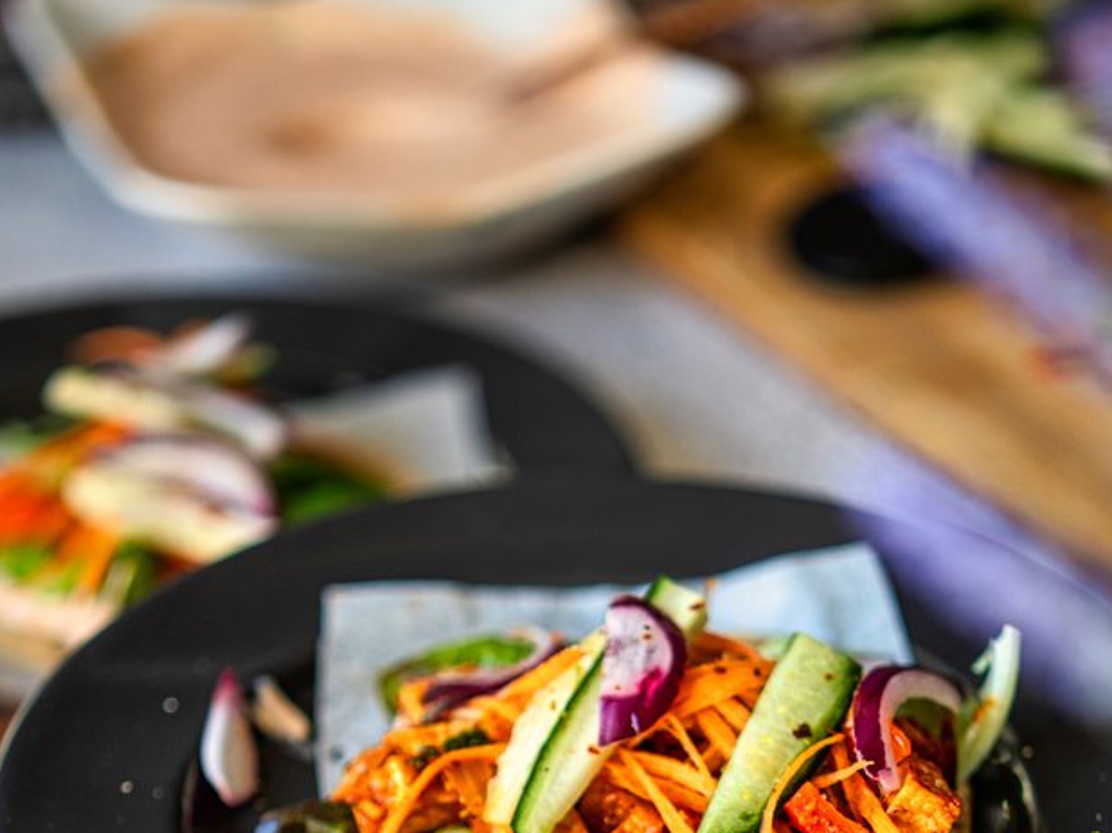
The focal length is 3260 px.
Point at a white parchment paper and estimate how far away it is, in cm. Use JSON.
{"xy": [452, 616], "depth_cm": 80.6}
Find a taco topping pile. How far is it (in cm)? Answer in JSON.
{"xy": [646, 821], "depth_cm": 71.0}
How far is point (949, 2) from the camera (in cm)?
116.8
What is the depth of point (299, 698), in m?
0.79
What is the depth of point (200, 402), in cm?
92.0
